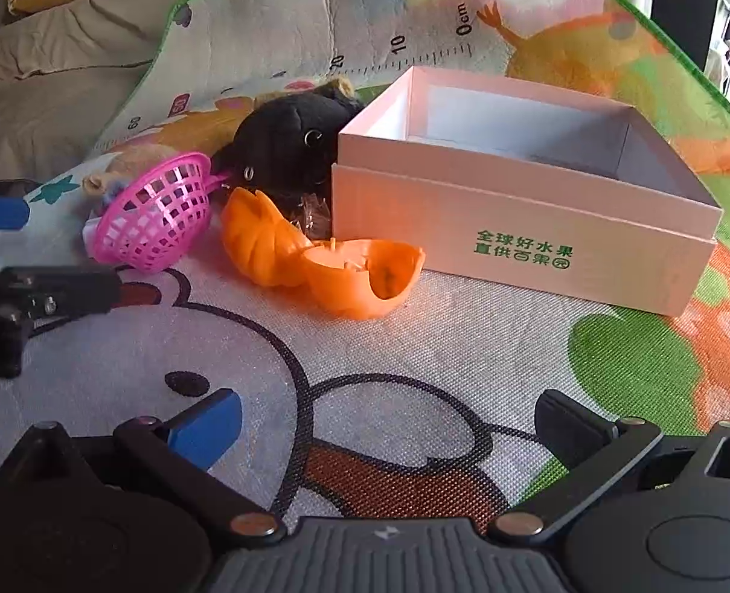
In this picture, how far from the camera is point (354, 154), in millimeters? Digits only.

203

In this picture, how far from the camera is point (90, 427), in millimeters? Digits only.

153

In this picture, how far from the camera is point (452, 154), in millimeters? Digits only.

190

